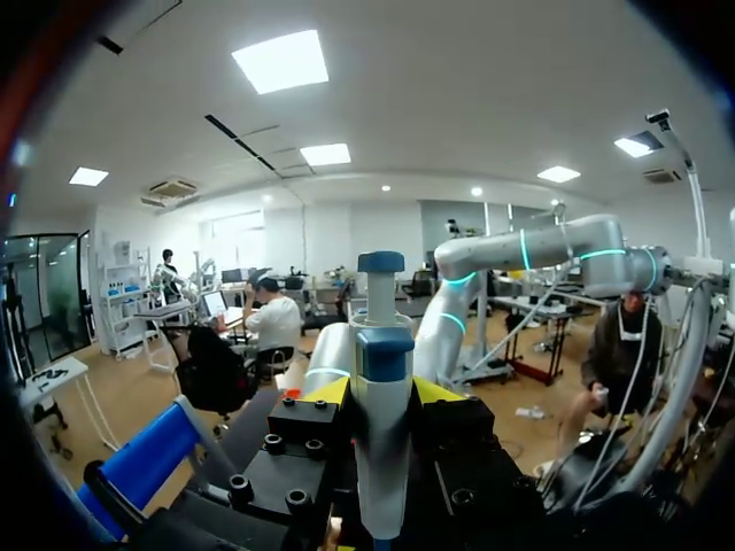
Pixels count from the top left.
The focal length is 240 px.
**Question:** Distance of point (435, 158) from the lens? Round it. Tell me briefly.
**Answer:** About 318 cm.

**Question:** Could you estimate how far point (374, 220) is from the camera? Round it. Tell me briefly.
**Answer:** 527 cm, roughly.

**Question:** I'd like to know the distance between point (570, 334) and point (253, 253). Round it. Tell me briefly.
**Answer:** About 661 cm apart.

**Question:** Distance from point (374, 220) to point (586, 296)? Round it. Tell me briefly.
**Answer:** Roughly 435 cm.

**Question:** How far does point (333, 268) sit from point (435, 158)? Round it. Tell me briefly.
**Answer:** About 313 cm apart.

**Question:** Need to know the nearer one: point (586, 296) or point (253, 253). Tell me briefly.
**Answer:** Point (586, 296), I think.

